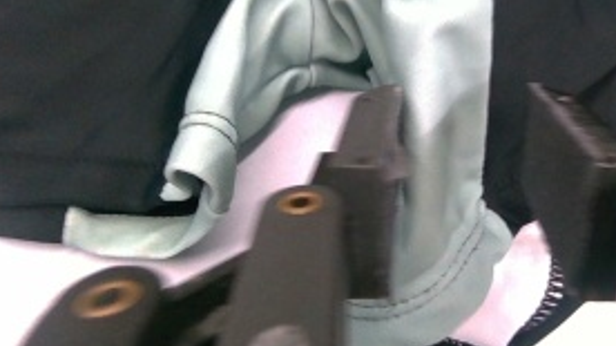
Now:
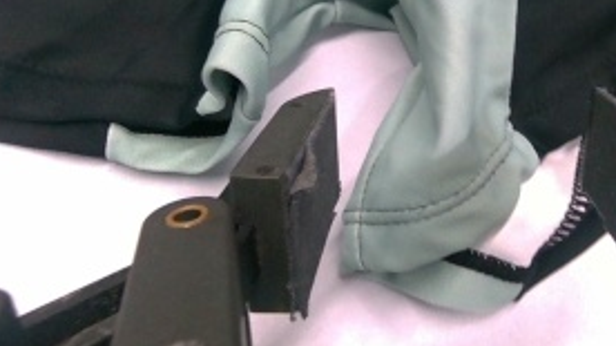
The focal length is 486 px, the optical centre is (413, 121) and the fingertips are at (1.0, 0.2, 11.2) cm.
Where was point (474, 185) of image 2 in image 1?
[445, 279]
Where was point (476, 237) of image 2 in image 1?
[448, 329]
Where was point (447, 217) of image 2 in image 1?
[417, 314]
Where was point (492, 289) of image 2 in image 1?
out of view
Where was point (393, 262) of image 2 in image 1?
out of view
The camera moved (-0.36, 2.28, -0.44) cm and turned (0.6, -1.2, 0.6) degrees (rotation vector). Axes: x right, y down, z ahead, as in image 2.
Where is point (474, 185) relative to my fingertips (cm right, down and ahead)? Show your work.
In image 1: (445, 279)
Lens distortion: small
Without the rotation = (445, 279) rotated by (-0.6, 1.2, -0.6) degrees = (457, 285)
Disparity in y = 285 - 185 = 100 px
Pixels from centre = 285 - 121 = 164 px
Depth = (focal length * move down - pixels from centre * move ahead) / disparity = (486 * 2.28 - 164 * (-0.44)) / 100 = (1108.08 - (-72.16)) / 100 = 1180.24 / 100 = 11.8 cm
Right of the camera = (x - centre x) * depth / focal length = (474 - 413) * 11.8 / 486 = 1.5 cm
Down from the camera = (y - centre y) * depth / focal length = (185 - 121) * 11.8 / 486 = 1.6 cm
From the fingertips = (right, down, depth) - fingertips = (1.5, 1.6, 11.8) - (1.0, 0.2, 11.2) = (0.5, 1.4, 0.6) cm
Between the fingers? maybe
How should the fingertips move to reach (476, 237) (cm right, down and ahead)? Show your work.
In image 1: (448, 329)
Lens distortion: small
Without the rotation = (448, 329) rotated by (-0.6, 1.2, -0.6) degrees = (461, 335)
Disparity in y = 335 - 237 = 98 px
Pixels from centre = 335 - 121 = 214 px
Depth = (focal length * move down - pixels from centre * move ahead) / disparity = (486 * 2.28 - 214 * (-0.44)) / 98 = (1108.08 - (-94.16)) / 98 = 1202.24 / 98 = 12.3 cm
Right of the camera = (x - centre x) * depth / focal length = (476 - 413) * 12.3 / 486 = 1.6 cm
Down from the camera = (y - centre y) * depth / focal length = (237 - 121) * 12.3 / 486 = 2.9 cm
From the fingertips = (right, down, depth) - fingertips = (1.6, 2.9, 12.3) - (1.0, 0.2, 11.2) = (0.6, 2.7, 1.1) cm
Between the fingers? no
